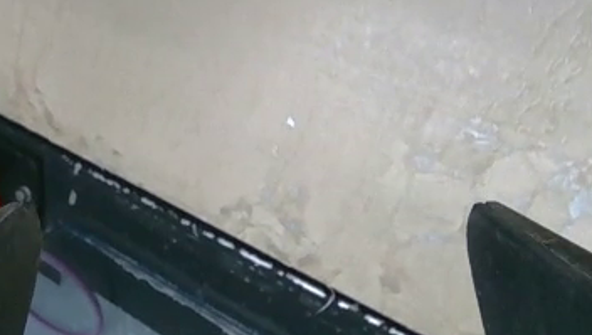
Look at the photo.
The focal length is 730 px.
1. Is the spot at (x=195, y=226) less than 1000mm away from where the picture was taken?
yes
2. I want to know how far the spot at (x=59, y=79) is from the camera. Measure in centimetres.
approx. 53.0cm
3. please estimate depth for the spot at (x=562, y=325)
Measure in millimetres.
approx. 107mm
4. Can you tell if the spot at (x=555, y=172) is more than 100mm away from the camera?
yes
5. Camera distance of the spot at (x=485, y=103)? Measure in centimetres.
approx. 35.0cm
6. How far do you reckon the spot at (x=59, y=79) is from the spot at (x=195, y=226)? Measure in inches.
approx. 6.0in
